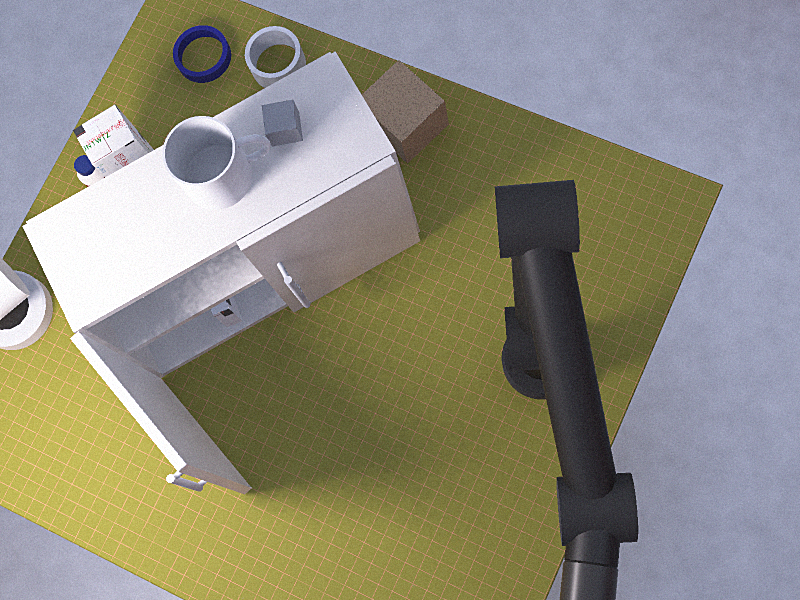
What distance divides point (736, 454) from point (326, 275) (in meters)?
1.235

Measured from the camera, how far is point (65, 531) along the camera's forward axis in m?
1.702

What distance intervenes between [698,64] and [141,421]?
1841 millimetres

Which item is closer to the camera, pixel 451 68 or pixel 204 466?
pixel 204 466

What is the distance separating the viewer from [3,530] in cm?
262.3

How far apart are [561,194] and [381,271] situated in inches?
18.78

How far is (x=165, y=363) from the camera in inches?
68.42

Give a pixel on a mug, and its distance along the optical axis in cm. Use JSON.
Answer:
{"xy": [207, 158], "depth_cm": 145.9}

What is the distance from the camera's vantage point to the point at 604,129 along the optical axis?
2.705 meters

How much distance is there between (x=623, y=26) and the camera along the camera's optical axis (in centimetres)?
276.6

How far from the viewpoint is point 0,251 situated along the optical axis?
9.195ft

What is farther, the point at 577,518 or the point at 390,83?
the point at 390,83

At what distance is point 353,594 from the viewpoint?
1631 mm

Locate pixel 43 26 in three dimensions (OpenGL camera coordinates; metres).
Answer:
(-0.938, 0.720, -2.951)

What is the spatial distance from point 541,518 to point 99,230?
742mm

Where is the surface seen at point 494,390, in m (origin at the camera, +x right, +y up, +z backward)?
(0.142, -0.136, -1.683)

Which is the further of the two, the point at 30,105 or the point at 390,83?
the point at 30,105

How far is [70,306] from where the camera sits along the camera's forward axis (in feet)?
4.702
